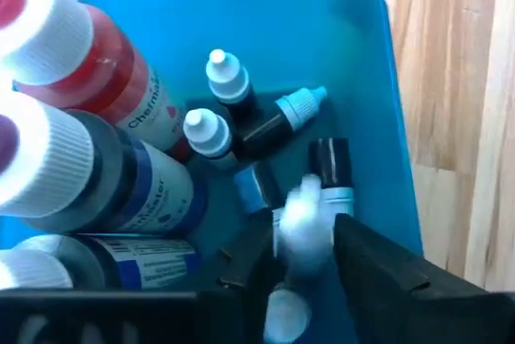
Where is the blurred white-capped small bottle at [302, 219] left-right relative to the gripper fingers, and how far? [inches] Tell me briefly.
0.1 inches left.
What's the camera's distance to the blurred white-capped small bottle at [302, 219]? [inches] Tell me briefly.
Approximately 4.4 inches.
